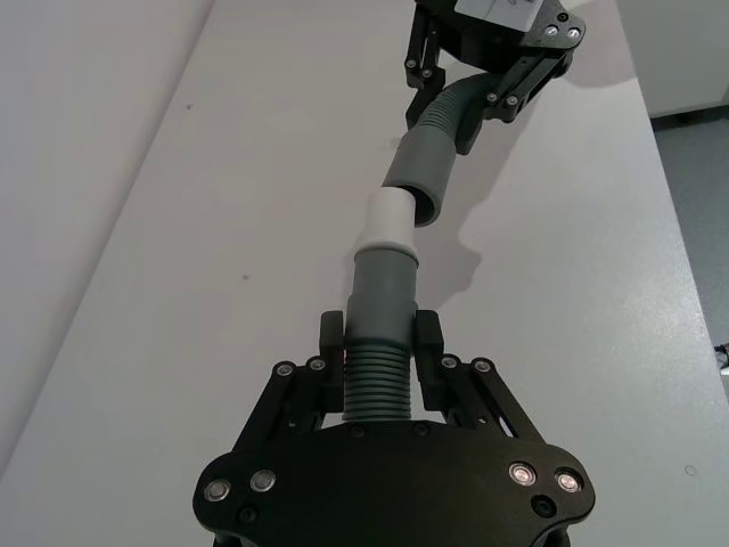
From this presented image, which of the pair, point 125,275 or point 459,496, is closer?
point 459,496

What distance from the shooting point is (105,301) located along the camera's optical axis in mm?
411

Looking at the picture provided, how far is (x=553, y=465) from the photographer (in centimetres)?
9.4

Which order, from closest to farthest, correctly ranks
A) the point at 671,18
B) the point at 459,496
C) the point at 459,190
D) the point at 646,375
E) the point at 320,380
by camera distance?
1. the point at 459,496
2. the point at 320,380
3. the point at 646,375
4. the point at 459,190
5. the point at 671,18

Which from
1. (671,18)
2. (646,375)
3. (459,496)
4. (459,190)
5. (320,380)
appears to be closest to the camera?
(459,496)

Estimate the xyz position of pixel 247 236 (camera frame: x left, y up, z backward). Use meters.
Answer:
(0.106, 0.036, -0.410)

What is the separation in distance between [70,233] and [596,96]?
0.527m

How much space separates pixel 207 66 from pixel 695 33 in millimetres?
1142

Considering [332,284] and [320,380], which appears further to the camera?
[332,284]

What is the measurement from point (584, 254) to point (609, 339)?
68mm

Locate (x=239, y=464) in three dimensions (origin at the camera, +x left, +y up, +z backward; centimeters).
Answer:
(2.7, -4.1, -9.7)

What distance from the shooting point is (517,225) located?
0.357 meters

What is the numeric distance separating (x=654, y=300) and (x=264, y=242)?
30.6cm

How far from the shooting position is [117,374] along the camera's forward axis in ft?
1.210

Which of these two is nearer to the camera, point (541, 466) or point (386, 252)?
point (541, 466)

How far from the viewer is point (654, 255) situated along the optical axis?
12.53 inches

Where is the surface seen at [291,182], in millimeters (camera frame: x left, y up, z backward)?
(70, 90, -435)

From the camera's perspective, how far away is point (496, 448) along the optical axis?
101mm

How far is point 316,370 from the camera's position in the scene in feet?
0.457

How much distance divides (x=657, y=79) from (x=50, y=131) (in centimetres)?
136.8

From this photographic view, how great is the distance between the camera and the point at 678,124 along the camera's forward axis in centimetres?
131.7

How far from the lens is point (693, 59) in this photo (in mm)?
1115

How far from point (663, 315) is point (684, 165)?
1.225m
